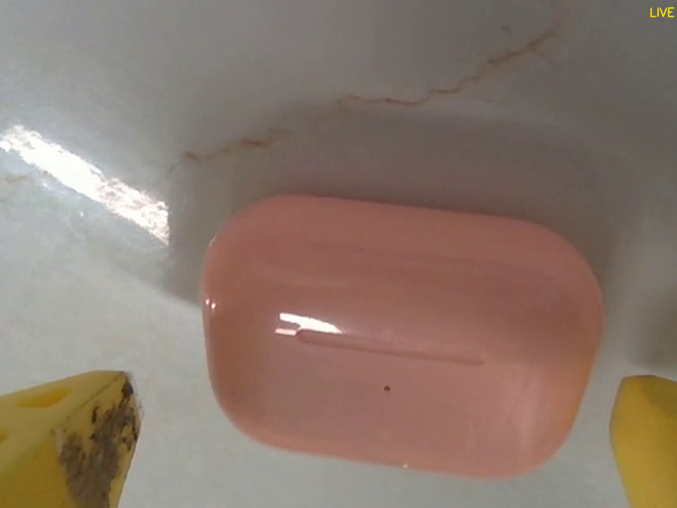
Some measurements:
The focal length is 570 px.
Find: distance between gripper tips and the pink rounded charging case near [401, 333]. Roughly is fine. Right now, the pink rounded charging case near [401, 333] is 20 millimetres from the gripper tips.
